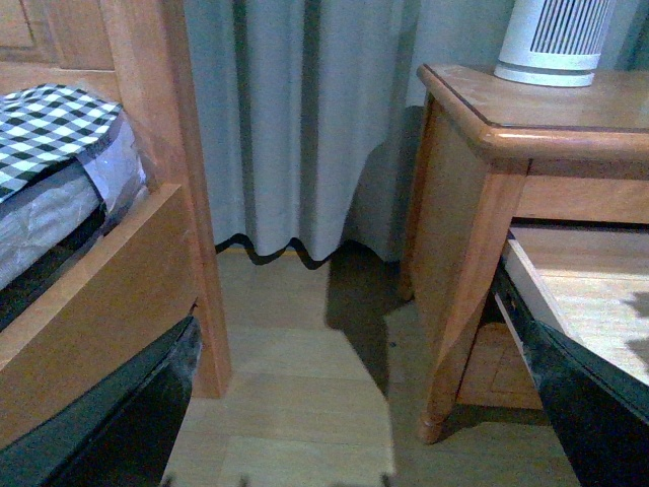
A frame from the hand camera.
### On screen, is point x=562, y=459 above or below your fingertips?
below

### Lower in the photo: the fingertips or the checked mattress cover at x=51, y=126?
the fingertips

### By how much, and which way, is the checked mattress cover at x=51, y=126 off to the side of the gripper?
9.8 in left

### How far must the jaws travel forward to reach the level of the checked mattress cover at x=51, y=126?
11.2 in

